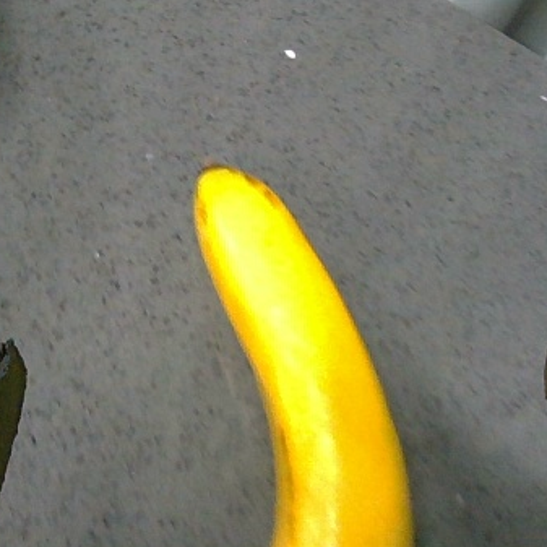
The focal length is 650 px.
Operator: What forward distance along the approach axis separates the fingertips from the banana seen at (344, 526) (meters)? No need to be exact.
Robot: 0.03 meters.
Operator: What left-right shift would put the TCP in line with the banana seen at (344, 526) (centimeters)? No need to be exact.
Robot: 3 centimeters right.
